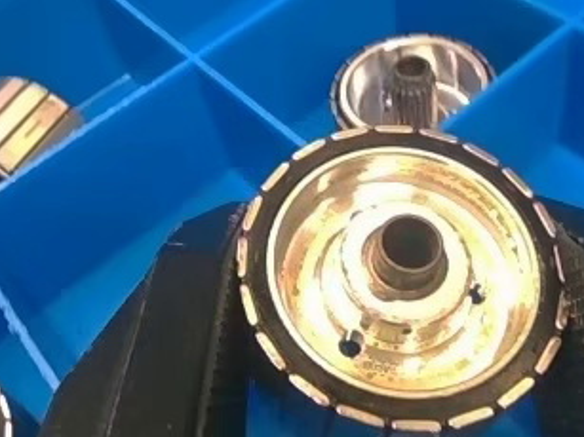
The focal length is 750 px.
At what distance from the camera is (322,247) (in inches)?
3.32

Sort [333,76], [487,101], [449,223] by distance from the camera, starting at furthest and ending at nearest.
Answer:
[333,76]
[487,101]
[449,223]

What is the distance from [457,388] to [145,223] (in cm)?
10.5

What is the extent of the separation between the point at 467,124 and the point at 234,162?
0.054 metres

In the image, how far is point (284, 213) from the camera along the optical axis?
85mm

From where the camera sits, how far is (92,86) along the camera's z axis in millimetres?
190

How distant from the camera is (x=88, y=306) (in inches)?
6.42

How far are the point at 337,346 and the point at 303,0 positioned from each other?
0.345 feet

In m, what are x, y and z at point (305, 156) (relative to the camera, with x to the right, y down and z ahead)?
(0.002, -0.007, 0.089)

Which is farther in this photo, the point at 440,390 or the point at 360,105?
the point at 360,105

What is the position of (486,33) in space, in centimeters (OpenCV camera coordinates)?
(4.3, -4.1, 16.4)

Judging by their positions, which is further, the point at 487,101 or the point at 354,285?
the point at 487,101

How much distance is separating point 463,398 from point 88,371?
0.119 feet

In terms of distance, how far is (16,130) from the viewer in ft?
0.511

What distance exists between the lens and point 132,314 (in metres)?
0.074

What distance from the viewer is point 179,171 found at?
165 mm

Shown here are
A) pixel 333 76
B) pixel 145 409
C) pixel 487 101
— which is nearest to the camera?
pixel 145 409

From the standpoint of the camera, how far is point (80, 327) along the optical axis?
0.161 metres

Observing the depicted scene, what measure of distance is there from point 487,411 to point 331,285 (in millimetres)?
20

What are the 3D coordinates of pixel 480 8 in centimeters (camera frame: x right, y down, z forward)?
(4.1, -4.6, 16.1)

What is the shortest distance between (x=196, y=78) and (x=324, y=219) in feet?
0.253

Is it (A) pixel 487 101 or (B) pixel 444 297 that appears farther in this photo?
(A) pixel 487 101

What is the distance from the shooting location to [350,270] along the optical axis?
8.1 cm
